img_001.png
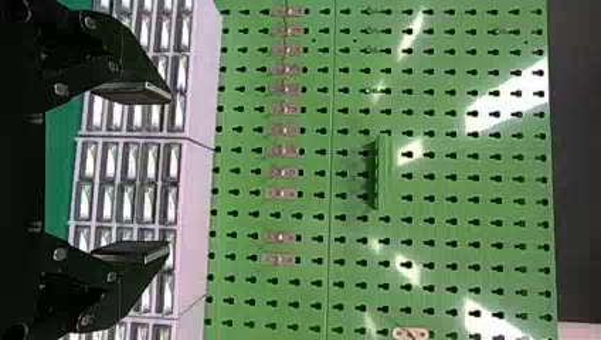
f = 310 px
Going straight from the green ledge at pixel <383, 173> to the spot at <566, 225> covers 511 mm.
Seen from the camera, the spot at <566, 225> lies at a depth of 741 mm.
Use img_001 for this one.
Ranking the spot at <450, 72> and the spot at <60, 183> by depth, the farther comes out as the spot at <450, 72>.
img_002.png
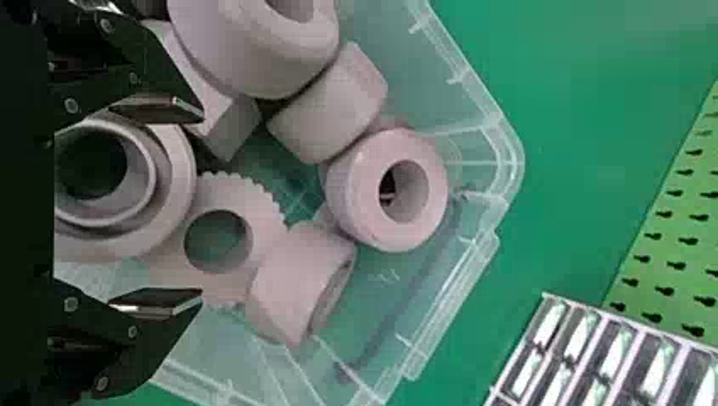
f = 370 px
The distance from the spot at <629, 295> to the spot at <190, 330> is 676 mm.
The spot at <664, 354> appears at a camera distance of 401 mm.
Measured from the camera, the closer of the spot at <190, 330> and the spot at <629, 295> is the spot at <190, 330>.
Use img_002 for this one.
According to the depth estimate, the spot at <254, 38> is 194 mm from the camera.
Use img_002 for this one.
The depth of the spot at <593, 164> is 583 mm.
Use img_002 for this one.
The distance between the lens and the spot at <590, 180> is 582 mm.
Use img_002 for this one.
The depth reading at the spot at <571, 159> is 557 mm.
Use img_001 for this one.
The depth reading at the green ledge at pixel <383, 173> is 626 mm.
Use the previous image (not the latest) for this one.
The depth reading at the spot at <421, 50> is 719 mm.
